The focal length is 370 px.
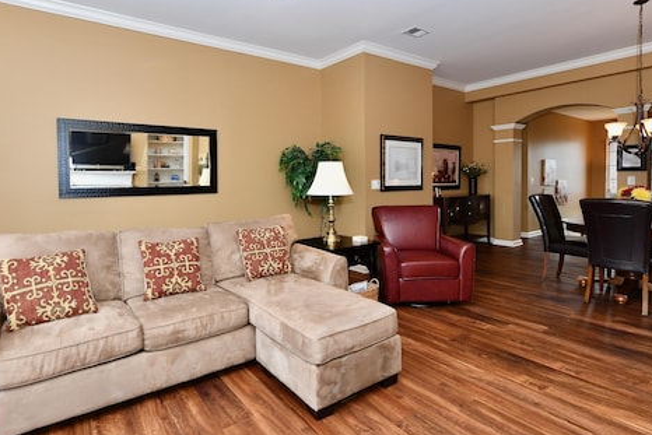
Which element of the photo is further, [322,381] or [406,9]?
[406,9]

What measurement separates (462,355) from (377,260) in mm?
1287

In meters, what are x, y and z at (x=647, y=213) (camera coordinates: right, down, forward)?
(2.71, -0.06, 3.32)

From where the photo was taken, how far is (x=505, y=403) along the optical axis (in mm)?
2195

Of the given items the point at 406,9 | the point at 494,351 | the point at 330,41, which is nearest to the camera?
the point at 494,351

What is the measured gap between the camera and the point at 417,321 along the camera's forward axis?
132 inches

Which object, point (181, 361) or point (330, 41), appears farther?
point (330, 41)

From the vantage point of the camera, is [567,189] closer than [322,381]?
No

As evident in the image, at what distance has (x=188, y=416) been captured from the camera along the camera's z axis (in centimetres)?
200

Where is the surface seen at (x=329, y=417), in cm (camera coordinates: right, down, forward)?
(1, 104, 202)

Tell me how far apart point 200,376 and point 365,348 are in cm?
105

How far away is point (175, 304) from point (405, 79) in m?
3.89

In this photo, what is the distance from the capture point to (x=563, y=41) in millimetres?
4381

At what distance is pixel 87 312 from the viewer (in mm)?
2136

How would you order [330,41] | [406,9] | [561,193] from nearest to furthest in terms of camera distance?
[406,9] < [330,41] < [561,193]

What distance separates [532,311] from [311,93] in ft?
11.4

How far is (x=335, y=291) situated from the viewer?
2556 mm

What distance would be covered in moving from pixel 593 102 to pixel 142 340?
247 inches

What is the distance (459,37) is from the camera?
4.14m

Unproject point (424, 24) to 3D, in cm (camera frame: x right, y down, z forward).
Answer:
(102, -203, 374)

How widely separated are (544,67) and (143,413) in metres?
6.39

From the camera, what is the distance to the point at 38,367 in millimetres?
1720

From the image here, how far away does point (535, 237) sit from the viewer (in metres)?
7.83
